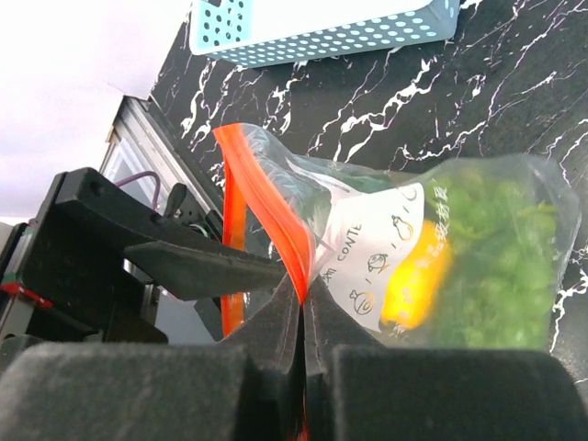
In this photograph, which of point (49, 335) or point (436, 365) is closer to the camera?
point (436, 365)

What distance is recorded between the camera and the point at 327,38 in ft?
1.230

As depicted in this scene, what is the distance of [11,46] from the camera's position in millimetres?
551

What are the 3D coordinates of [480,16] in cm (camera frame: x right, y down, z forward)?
(16.4, -17.9, 34.4)

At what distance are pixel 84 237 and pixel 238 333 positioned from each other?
13.3 cm

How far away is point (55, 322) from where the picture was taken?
0.561ft

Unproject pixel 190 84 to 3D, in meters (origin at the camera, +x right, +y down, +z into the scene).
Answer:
(-0.153, -0.203, 0.599)

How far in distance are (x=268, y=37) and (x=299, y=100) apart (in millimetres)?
91

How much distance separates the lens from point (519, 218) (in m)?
0.302

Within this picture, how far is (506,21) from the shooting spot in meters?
0.331

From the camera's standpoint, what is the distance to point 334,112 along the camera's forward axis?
1.436ft

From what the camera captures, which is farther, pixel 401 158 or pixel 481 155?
pixel 401 158

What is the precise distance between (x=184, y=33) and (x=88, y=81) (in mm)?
175

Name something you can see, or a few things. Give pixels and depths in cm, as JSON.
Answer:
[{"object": "zipper", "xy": [266, 197], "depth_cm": 13.1}]

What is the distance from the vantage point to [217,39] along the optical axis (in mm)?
475

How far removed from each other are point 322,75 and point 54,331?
0.373 m

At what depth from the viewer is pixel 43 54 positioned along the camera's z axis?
57.9 cm
